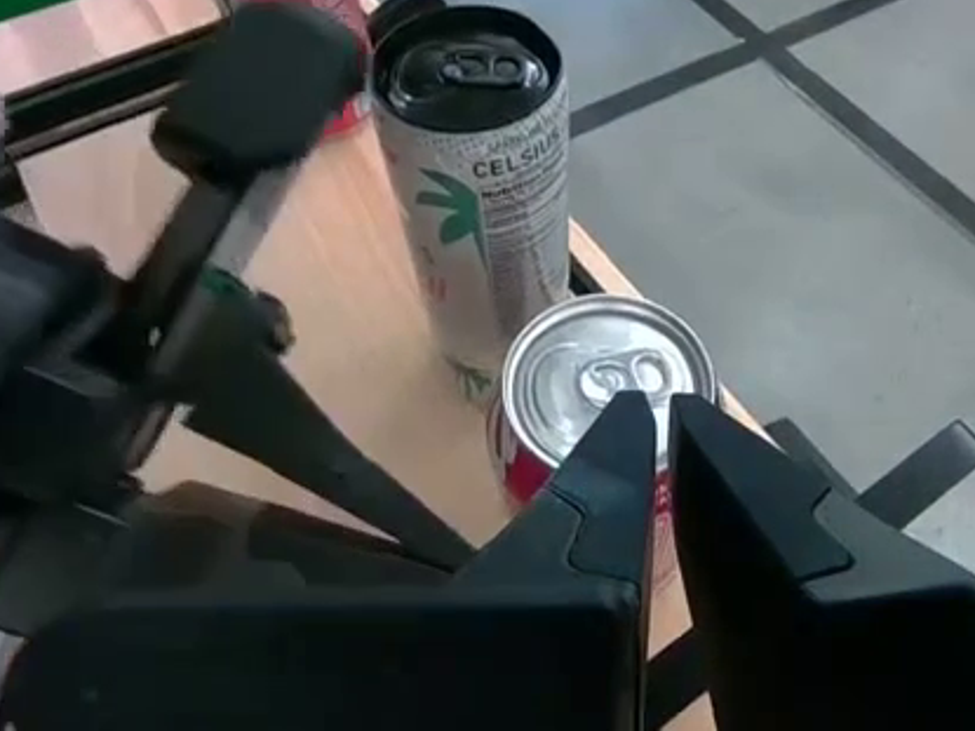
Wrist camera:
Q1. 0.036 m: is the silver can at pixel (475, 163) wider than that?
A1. yes

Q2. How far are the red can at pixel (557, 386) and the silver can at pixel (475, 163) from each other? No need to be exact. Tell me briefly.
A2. The distance is about 0.07 m.

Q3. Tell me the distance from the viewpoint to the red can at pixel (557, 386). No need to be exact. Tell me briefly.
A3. The camera is 0.19 m from the red can at pixel (557, 386).

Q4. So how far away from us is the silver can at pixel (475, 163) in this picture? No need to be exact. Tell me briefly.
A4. 0.21 m or so.

